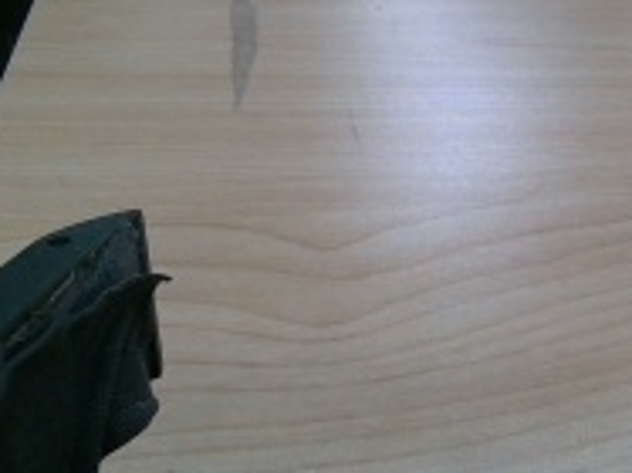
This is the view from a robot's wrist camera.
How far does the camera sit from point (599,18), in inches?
11.4 in

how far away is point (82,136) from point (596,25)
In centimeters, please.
19.9 cm

